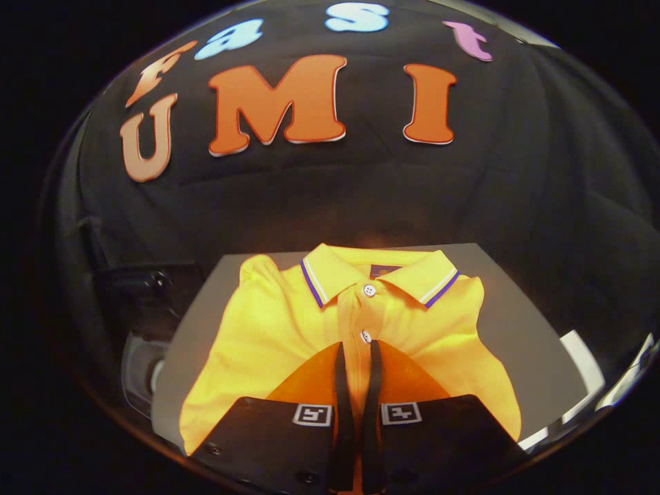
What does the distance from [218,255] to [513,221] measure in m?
1.209

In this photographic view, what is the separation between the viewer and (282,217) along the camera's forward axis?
0.705m

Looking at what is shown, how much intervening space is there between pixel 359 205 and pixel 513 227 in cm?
68.4

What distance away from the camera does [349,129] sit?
56.2 centimetres

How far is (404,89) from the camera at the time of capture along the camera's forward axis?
1.551 ft

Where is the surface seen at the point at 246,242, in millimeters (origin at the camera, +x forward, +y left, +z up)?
(749, 298, 22)

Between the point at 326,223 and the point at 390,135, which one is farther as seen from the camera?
the point at 326,223

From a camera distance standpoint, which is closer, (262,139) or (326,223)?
(262,139)

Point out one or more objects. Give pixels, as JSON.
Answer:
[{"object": "flat grey board", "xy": [518, 323]}, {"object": "folded bright orange polo shirt", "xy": [271, 329]}]

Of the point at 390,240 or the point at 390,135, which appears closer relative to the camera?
the point at 390,135

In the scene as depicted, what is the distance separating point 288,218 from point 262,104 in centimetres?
44.2

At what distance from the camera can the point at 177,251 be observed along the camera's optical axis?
0.772m

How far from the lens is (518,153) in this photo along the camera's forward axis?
53.4 cm

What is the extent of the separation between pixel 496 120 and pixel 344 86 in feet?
1.809

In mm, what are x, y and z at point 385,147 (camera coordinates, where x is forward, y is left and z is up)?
(588, -156, 347)

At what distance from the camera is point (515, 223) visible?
2.260 ft

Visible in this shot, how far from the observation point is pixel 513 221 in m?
0.685

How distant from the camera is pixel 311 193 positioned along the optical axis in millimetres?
667
